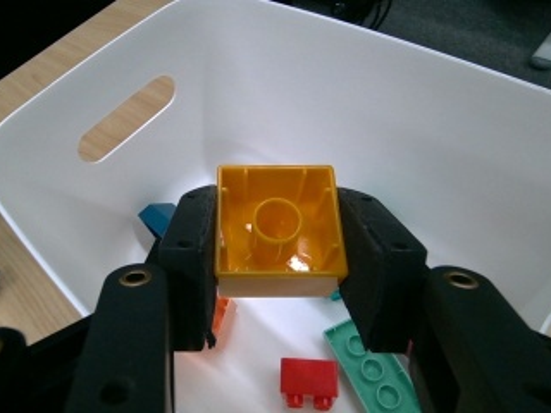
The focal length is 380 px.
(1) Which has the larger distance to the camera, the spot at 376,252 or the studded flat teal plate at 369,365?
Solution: The studded flat teal plate at 369,365 is further away.
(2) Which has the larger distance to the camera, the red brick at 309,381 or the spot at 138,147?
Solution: The spot at 138,147 is further away.
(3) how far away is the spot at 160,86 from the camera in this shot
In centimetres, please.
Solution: Looks like 41.8 cm.
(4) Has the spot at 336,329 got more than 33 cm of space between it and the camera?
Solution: nope
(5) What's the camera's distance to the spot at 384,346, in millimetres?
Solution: That's 81 mm.
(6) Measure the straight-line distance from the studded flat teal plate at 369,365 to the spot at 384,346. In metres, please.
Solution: 0.162 m or so.
